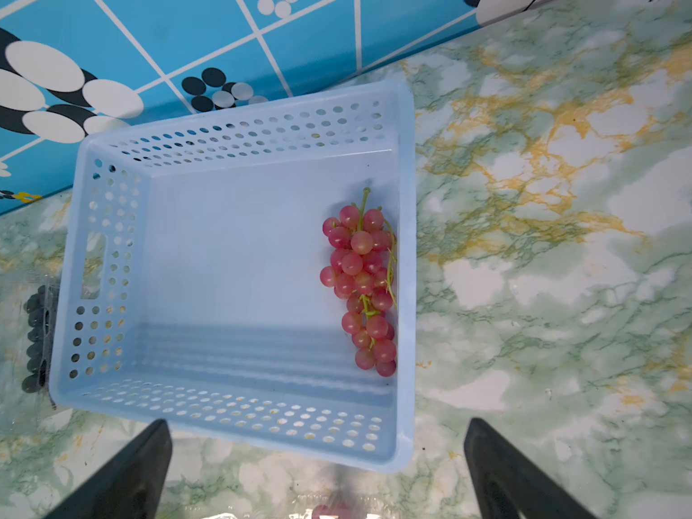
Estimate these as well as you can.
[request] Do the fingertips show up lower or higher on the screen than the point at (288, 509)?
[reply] higher
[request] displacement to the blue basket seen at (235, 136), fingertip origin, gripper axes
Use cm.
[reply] left 7.5 centimeters; up 6.1 centimeters; forward 25.4 centimeters
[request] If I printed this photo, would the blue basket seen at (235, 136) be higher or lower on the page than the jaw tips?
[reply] higher
